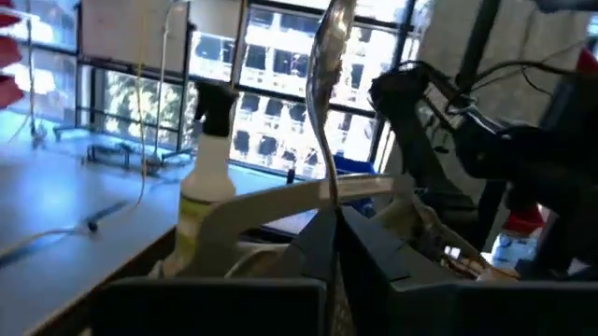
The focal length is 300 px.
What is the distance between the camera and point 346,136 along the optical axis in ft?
9.945

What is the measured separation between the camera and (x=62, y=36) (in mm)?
2721

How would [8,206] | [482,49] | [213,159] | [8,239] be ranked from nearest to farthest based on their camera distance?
[213,159] < [482,49] < [8,239] < [8,206]

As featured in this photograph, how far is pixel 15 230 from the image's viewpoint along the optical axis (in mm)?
1533

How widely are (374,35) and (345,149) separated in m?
1.086

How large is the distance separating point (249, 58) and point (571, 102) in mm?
2814

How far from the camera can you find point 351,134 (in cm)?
301.6

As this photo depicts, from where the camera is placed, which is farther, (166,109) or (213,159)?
(166,109)

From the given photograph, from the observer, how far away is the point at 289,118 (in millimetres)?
2975

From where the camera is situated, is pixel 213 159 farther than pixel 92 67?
No

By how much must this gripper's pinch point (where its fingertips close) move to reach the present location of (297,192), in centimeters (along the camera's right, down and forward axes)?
(-1.3, -0.5, 8.2)

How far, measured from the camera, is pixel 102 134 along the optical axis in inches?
119.31

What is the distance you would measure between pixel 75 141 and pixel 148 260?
317.8cm

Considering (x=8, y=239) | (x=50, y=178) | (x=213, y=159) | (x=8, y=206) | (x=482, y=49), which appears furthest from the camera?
(x=50, y=178)

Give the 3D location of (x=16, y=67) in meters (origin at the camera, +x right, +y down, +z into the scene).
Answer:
(-2.424, -0.878, 2.549)

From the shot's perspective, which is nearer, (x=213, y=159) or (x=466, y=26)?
(x=213, y=159)

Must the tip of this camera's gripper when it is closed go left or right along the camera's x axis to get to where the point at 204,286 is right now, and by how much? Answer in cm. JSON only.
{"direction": "left", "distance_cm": 2.2}

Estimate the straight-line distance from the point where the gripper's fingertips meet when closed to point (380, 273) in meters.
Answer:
0.048

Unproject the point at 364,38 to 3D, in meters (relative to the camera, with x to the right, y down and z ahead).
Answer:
(0.576, -1.210, 2.756)

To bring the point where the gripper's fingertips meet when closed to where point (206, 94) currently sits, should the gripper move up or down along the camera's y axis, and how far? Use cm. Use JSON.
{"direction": "up", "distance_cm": 11.1}

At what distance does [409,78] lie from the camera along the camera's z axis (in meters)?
0.502

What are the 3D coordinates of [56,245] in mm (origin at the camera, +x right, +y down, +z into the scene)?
(-1234, 373, 1505)

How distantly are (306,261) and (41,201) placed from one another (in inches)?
94.12

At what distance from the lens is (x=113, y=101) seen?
2.910 metres

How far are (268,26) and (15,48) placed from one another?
6.944 ft

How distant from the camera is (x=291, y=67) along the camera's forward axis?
2.860m

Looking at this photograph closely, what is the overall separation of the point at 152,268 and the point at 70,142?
10.445 feet
